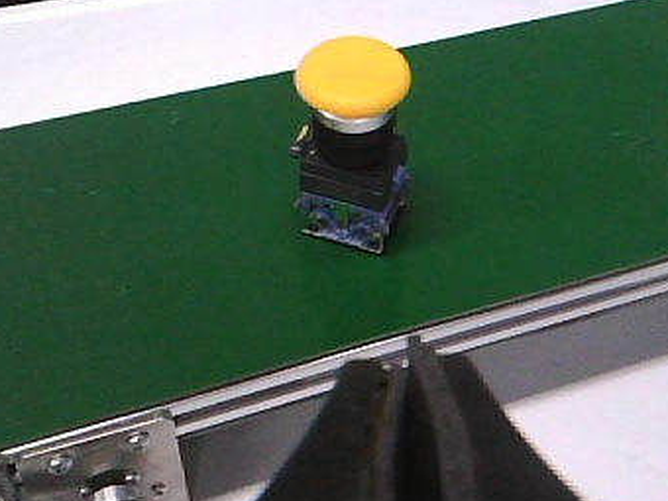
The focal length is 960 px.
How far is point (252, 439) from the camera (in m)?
0.381
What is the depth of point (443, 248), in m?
0.362
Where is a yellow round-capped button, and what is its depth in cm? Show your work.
Pixel: (352, 77)
Edges: (295, 77), (409, 77)
Span in the image = 409 − 295 = 114 px
Real span ≈ 3.6 cm
Depth = focal length × real span / span in the image = 960 × 3.6 / 114 = 30.3 cm
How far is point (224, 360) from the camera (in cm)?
32.6
